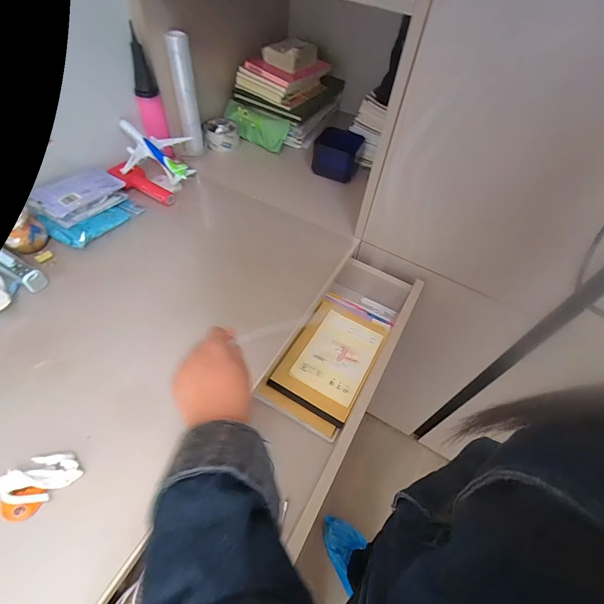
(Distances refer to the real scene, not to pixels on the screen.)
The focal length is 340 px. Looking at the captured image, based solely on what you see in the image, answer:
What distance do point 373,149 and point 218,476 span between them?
0.87 metres

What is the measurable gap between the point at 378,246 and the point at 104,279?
59.5cm

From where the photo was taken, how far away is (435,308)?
829mm

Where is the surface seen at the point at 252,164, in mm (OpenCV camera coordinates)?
(-130, -359, 877)

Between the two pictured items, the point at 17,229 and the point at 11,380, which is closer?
the point at 17,229

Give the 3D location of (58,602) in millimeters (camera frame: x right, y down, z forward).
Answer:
(-403, 497, 558)

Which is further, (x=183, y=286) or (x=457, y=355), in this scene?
(x=457, y=355)

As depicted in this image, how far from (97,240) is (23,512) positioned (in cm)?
47.1

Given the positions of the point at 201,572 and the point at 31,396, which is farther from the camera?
the point at 31,396

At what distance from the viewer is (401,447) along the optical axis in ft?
3.93

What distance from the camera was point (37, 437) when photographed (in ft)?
2.19

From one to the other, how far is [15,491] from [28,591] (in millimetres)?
303

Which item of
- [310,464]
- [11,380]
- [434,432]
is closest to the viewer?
[310,464]

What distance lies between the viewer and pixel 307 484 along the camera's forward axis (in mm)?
543

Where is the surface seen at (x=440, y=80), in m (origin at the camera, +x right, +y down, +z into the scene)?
(0.135, -0.216, 0.328)

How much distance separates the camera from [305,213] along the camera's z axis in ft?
2.51

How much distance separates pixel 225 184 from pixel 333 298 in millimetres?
376

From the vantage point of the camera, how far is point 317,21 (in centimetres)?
76.6

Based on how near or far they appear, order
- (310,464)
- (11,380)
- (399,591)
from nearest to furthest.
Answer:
(399,591) < (310,464) < (11,380)

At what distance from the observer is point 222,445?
25.4 centimetres

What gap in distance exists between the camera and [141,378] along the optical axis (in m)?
0.84

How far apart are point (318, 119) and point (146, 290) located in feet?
2.12

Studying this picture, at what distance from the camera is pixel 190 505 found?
22.5 cm
